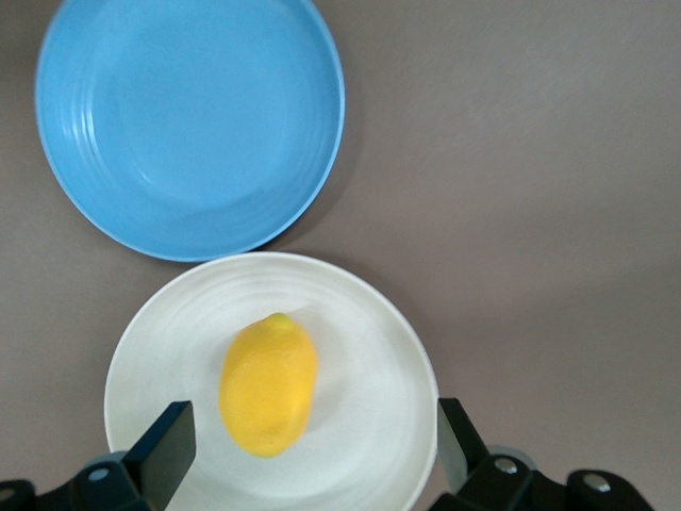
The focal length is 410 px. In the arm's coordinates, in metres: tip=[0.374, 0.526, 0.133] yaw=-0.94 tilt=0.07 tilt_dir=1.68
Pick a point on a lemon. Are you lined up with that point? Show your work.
Lemon: at (268, 378)
Where the gripper would land: (335, 332)
Offset right in the picture ≈ -0.038 m
Offset up in the picture ≈ -0.020 m
Picture right, in the arm's axes = (cos(yaw), sin(yaw)) = (cos(-0.94), sin(-0.94)) = (0.590, -0.808)
Picture up, in the arm's axes = (-sin(yaw), cos(yaw)) = (0.808, 0.590)
Move = offset right * picture right + offset up * picture up = -0.038 * (0.590, -0.808) + (-0.020) * (0.808, 0.590) = (-0.039, 0.019) m
Goal = tip + move = (0.374, 0.526) + (-0.039, 0.019) = (0.335, 0.545) m
Distance to move = sqrt((-0.039)^2 + 0.019^2) = 0.043 m
Lined up (within 0.02 m)? 0.043 >= 0.02, so no
